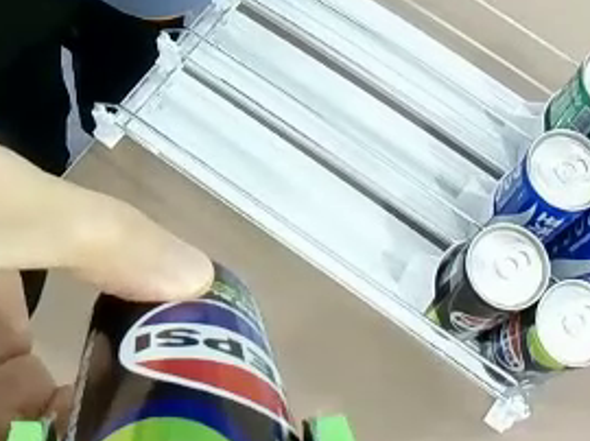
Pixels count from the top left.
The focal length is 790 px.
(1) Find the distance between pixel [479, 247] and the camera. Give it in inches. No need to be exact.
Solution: 18 inches.
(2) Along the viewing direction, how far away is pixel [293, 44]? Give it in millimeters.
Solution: 625 millimeters, roughly.
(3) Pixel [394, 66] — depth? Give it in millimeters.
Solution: It's about 620 millimeters away.
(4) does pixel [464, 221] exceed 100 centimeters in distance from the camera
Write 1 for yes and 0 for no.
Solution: 0
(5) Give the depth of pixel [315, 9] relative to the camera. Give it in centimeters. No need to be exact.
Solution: 63 centimeters, roughly.
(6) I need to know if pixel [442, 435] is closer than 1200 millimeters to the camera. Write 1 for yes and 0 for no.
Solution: 1
